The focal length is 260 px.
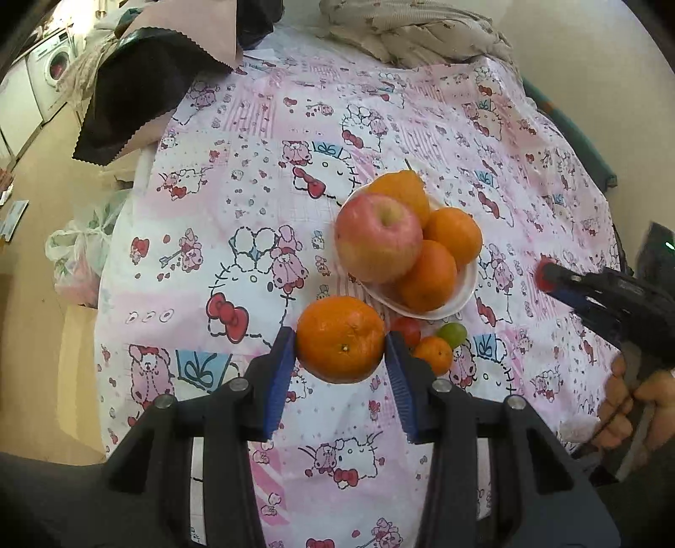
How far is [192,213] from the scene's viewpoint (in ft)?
0.865

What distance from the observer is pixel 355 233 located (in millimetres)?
210

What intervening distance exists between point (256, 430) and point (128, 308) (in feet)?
0.753

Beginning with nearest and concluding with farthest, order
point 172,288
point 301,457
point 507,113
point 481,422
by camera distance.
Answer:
point 481,422, point 301,457, point 172,288, point 507,113

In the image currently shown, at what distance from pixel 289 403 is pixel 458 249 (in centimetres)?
24.5

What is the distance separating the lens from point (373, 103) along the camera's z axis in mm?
482

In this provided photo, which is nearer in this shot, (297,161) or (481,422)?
(481,422)

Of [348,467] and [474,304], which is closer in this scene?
[348,467]

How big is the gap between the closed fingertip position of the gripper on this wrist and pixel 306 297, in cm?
13.2

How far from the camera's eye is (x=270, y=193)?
0.305m

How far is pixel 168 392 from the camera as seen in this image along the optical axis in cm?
17.6

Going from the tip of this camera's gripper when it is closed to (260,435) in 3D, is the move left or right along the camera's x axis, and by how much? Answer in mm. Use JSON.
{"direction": "left", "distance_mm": 23}

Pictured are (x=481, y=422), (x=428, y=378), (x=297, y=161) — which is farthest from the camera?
(x=297, y=161)

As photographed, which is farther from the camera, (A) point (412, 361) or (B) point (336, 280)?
(B) point (336, 280)

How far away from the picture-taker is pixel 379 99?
496 mm

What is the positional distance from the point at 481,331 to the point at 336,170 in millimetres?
304

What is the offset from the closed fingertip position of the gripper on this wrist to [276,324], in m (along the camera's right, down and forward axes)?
(-0.058, 0.015, 0.101)

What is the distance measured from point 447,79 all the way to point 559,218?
0.542m

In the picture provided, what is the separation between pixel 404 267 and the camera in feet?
0.728

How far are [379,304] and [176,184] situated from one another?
29.4 centimetres

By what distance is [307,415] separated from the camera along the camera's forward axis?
204 mm

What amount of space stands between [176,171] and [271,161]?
0.441 ft

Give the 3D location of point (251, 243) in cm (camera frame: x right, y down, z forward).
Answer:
(-9.6, -2.9, 27.2)

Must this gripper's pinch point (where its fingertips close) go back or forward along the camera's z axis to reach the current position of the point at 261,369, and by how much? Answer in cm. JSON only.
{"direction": "back", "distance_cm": 4.3}

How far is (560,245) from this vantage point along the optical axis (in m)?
0.450

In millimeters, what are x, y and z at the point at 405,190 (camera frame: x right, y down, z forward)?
(73, -88, 272)

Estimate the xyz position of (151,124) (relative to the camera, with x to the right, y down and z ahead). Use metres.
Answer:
(-0.287, -0.222, 0.273)
